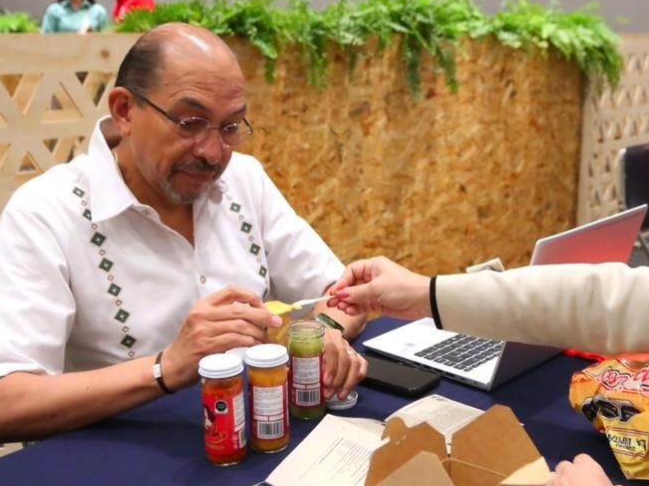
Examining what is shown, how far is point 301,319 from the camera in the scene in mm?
1786

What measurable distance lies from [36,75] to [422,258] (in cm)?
210

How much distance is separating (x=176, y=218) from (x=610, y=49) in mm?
3542

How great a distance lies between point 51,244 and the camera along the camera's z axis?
1.75m

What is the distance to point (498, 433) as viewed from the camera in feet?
3.55

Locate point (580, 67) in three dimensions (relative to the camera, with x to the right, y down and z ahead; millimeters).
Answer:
(1568, -1078, 4585)

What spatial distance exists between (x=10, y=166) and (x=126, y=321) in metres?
1.15

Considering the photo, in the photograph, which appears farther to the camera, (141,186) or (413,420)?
(141,186)

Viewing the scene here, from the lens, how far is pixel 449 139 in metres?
4.01

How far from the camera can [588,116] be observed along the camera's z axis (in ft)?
15.6

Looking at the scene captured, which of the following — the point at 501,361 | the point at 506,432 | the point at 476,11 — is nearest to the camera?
the point at 506,432

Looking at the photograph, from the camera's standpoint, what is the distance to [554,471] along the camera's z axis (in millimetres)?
1232

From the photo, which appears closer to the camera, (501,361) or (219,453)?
(219,453)

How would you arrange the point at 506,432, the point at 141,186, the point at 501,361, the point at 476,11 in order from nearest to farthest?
1. the point at 506,432
2. the point at 501,361
3. the point at 141,186
4. the point at 476,11

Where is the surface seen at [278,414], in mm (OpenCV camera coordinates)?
(-78, 299, 1345)

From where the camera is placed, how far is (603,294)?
4.87ft

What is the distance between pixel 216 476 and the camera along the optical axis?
1.30 metres

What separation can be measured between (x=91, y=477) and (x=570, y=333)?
93cm

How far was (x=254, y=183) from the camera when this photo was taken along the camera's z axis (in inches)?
85.5

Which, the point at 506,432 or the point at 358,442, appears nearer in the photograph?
the point at 506,432

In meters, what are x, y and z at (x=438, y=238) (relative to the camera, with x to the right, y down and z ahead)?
(0.62, -0.02, 4.12)

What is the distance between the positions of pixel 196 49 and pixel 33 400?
31.9 inches

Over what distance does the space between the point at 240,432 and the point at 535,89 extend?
3542mm
